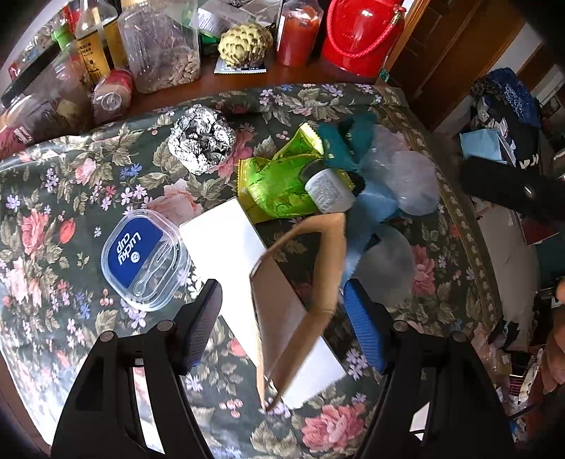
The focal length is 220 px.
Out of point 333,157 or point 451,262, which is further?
point 451,262

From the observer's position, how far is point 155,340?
6.3 cm

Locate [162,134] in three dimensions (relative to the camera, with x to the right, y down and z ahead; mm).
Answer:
(-125, -97, 186)

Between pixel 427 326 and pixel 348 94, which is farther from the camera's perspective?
pixel 348 94

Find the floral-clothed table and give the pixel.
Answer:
(53, 197)

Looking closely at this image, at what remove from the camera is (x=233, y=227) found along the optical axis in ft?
0.485

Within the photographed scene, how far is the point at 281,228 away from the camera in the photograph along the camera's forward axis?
173mm

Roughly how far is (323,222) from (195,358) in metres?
0.095

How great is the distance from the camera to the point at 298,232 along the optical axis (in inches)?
4.85

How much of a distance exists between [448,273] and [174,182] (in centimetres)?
29.2

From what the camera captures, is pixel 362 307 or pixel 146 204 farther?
pixel 146 204

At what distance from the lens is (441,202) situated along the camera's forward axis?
21.4 cm

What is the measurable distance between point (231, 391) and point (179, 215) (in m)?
0.146

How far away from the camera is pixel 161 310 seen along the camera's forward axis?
13.8 centimetres

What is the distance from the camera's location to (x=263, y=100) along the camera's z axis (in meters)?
0.199

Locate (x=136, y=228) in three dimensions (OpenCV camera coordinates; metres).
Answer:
(-0.114, 0.001, 0.142)

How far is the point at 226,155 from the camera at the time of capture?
0.165m

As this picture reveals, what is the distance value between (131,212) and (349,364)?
0.703 feet
